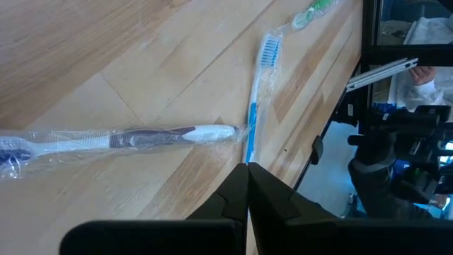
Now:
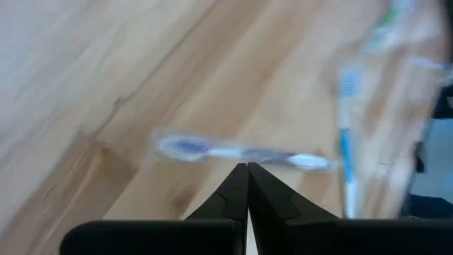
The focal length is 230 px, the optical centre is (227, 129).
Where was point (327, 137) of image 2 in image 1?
[235, 108]
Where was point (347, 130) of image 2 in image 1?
[258, 106]
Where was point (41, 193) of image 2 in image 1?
out of view
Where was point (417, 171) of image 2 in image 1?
[311, 162]
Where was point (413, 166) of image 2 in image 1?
[309, 158]
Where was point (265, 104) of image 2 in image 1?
[158, 40]
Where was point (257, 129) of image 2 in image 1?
[139, 70]
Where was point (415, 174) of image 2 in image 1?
[309, 164]
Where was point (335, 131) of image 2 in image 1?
[246, 103]
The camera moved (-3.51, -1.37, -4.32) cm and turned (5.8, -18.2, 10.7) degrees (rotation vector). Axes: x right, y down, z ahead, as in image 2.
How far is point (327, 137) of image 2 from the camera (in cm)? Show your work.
Match in image 1: (235, 108)
Lens distortion: small
Without the rotation = (235, 108) rotated by (-5.8, 18.2, -10.7) degrees = (309, 123)
Shift in x = 309 - 327 = -18 px
Pixels from centre = 309 - 227 = 82 px
Depth = (focal length * move right - pixels from centre * move ahead) / shift = (230 * (-3.51) - 82 * (-4.32)) / (-18) = (-807.3 - (-354.24)) / (-18) = -453.06 / (-18) = 25.2 cm
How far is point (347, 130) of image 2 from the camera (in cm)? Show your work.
Match in image 1: (258, 106)
Lens distortion: small
Without the rotation = (258, 106) rotated by (-5.8, 18.2, -10.7) degrees = (334, 115)
Shift in y = 115 - 130 = -15 px
Pixels from centre = 115 - 129 = -14 px
Depth = (focal length * move down - pixels from centre * move ahead) / shift = (230 * (-1.37) - (-14) * (-4.32)) / (-15) = (-315.1 - 60.48) / (-15) = -375.58 / (-15) = 25.0 cm
